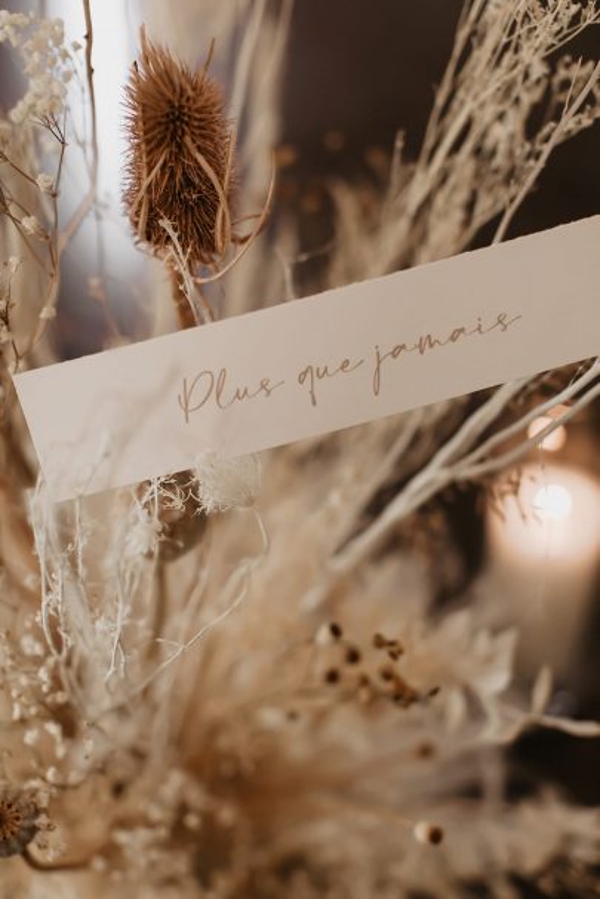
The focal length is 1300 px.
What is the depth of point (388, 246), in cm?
37.3
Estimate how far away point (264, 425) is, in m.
0.36
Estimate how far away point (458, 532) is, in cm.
37.9
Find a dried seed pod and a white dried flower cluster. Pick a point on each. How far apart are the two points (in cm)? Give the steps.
Dried seed pod: pixel (178, 156), depth ≈ 33.9 cm
White dried flower cluster: pixel (227, 482), depth ≈ 34.9 cm
Offset in the image plane ≈ 8.6 cm
Depth offset = 34.9 - 33.9 = 1.0 cm
Total distance = √(offset in the image plane² + depth offset²) = √(8.6² + 1.0²) = 8.7 cm
